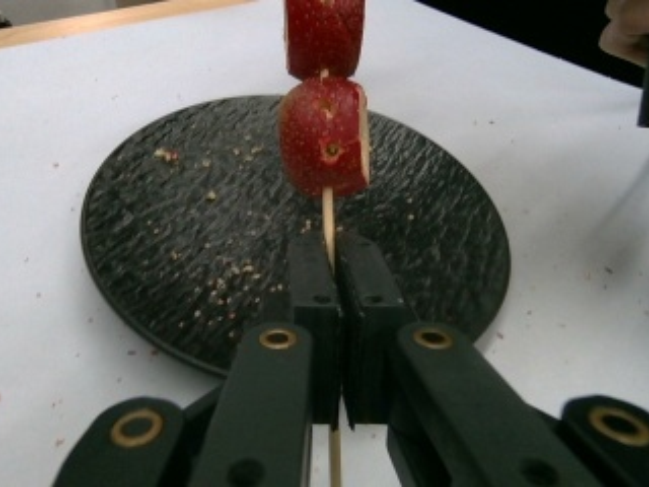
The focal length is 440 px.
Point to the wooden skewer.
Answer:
[325,218]

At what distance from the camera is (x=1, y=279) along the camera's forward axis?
0.187 m

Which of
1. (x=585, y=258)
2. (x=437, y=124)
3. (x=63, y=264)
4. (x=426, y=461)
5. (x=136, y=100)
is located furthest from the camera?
(x=437, y=124)

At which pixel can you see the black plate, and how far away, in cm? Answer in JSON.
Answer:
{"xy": [159, 252], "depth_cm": 19.4}

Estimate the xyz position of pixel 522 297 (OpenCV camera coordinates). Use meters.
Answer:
(0.099, 0.027, 0.231)

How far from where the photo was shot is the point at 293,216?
0.235m

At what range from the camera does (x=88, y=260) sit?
174 millimetres

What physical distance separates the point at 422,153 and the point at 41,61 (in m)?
0.300

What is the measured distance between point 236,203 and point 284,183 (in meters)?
0.034

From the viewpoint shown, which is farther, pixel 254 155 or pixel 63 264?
pixel 254 155

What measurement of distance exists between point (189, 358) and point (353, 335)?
3.75 inches

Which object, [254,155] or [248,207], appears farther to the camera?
[254,155]

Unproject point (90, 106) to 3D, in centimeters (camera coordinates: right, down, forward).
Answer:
(-16.4, -9.6, 29.3)

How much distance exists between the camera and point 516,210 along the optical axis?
283 mm

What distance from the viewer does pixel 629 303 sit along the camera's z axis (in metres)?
0.240

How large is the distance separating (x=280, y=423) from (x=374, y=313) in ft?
0.083

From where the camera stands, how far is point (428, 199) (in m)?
0.253

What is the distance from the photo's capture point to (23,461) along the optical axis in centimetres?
14.0

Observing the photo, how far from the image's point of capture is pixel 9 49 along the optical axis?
334 mm
